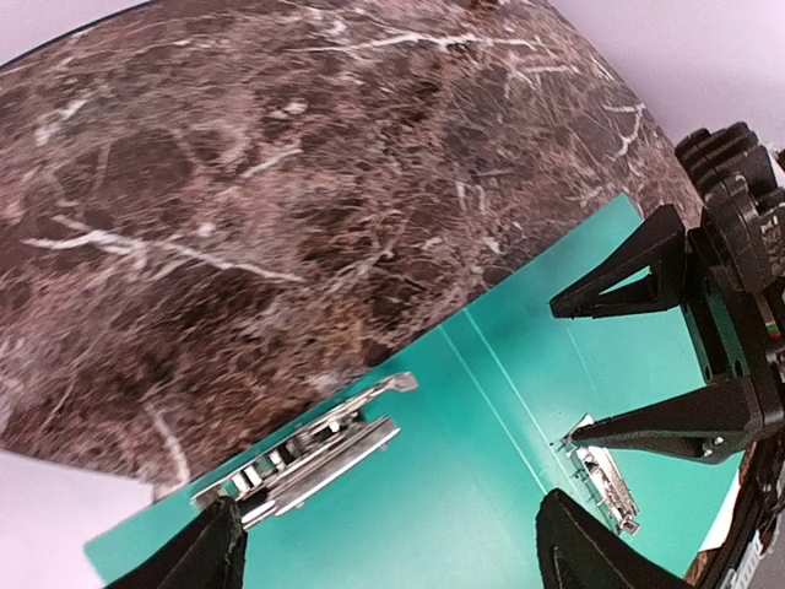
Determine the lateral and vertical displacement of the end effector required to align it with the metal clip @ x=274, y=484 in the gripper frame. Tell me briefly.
Move 5.5 centimetres to the left and 7.2 centimetres down.

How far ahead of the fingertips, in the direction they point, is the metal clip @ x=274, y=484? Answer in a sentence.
For the fingertips to be even with the metal clip @ x=274, y=484, the arm must advance 7.1 centimetres.

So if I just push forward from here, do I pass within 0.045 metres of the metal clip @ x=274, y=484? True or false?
False

